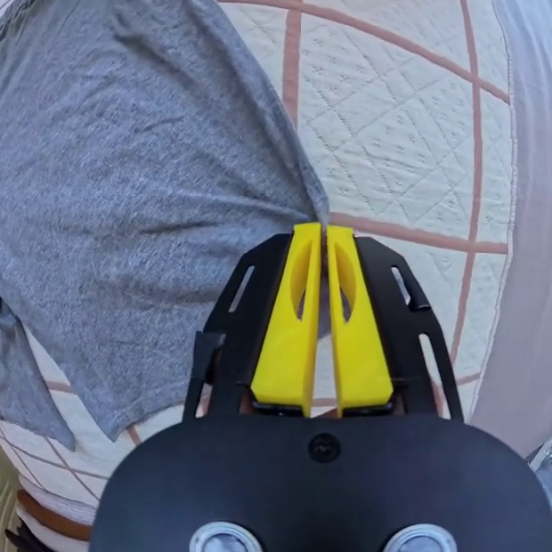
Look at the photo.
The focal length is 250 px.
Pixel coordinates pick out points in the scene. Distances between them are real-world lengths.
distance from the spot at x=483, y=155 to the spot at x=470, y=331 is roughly 10.5 in
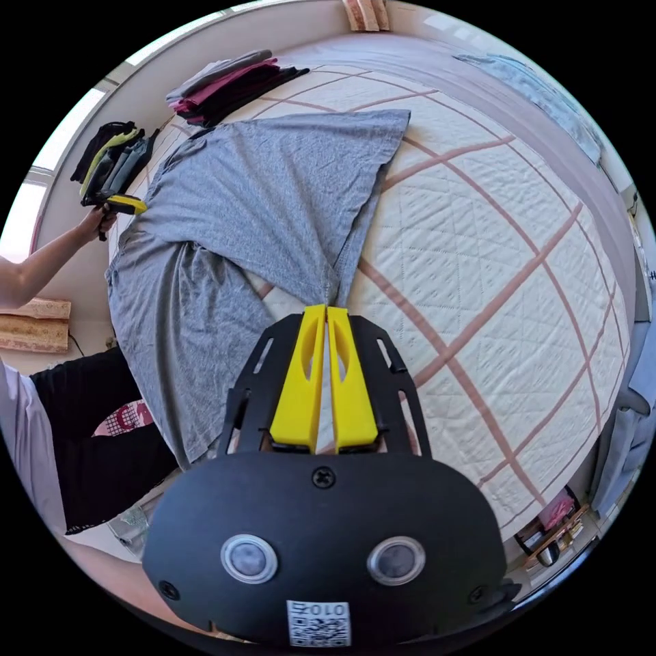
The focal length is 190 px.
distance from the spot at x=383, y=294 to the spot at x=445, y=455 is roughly 6.8 in
